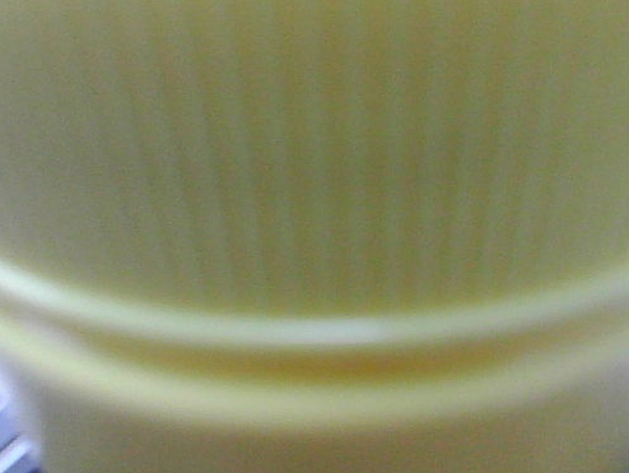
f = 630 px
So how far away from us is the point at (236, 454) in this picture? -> 0.063 m
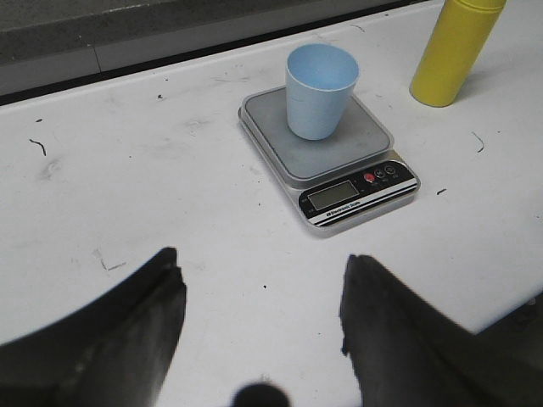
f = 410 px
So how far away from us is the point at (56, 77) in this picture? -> 0.540 m
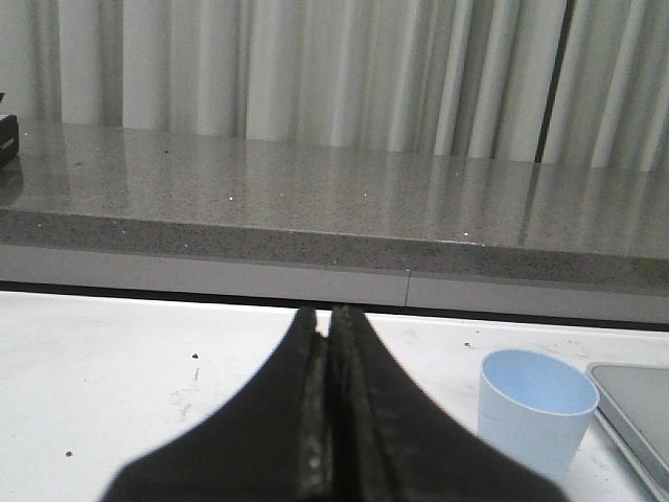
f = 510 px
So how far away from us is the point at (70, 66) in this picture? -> 1.101 m
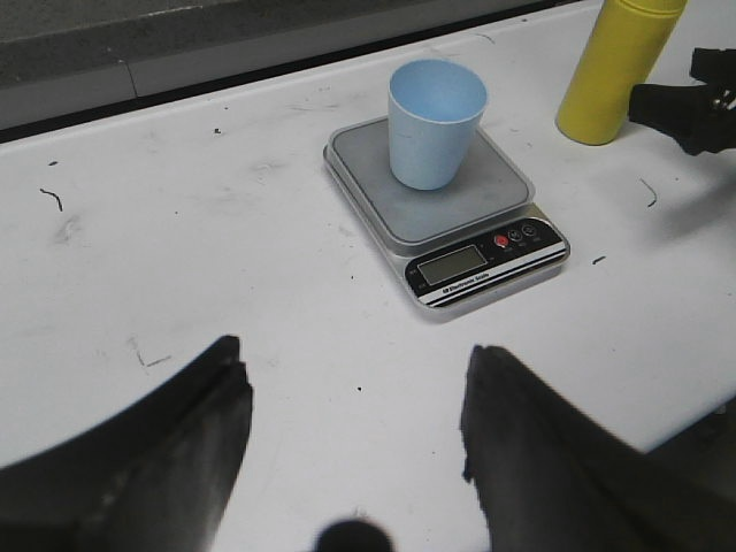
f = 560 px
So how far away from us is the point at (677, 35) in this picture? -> 0.726 m
